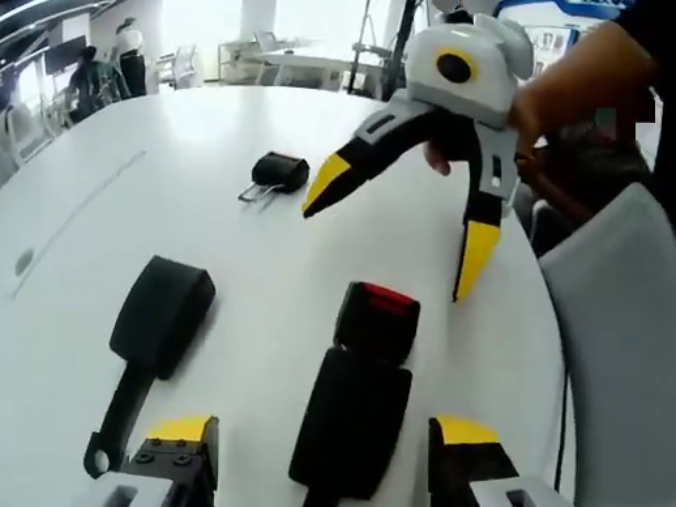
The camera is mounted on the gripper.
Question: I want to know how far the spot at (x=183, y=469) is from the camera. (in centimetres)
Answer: 5.2 centimetres or so.

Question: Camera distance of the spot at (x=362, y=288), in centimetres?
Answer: Estimated at 17.3 centimetres.

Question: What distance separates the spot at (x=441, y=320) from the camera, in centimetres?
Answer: I'd say 20.0 centimetres.

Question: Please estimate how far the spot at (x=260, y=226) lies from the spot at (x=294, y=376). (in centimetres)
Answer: Straight line: 13.8 centimetres.

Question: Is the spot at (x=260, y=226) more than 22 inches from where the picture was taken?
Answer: no

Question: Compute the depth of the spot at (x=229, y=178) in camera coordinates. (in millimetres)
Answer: Its depth is about 290 millimetres.

